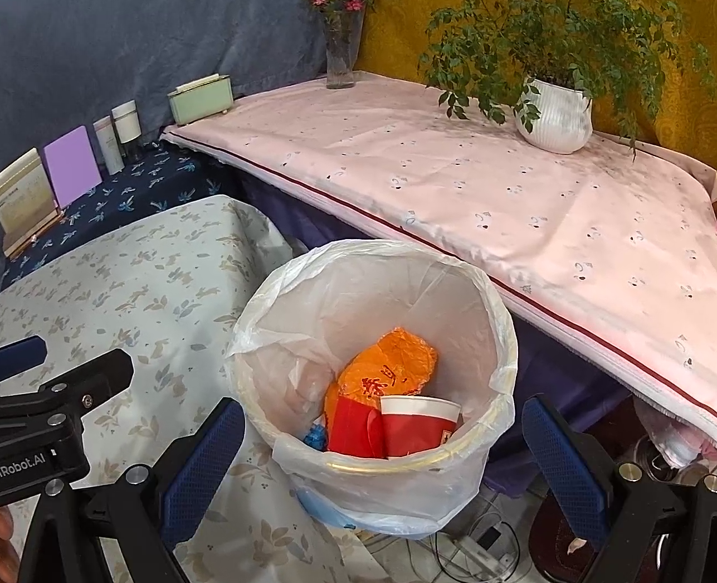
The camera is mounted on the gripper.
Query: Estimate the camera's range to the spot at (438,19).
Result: 0.438 meters
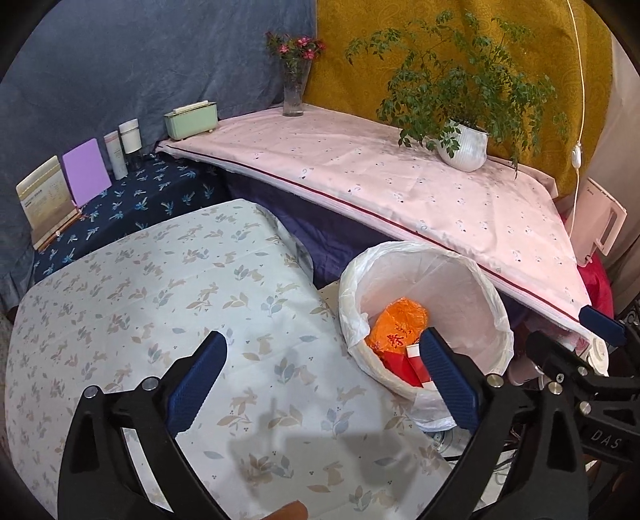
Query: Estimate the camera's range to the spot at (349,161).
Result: 0.550 meters
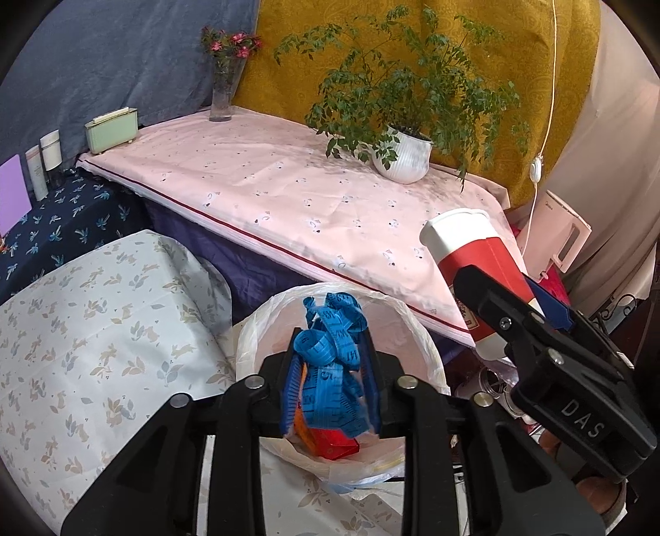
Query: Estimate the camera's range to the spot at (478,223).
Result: 0.126 meters
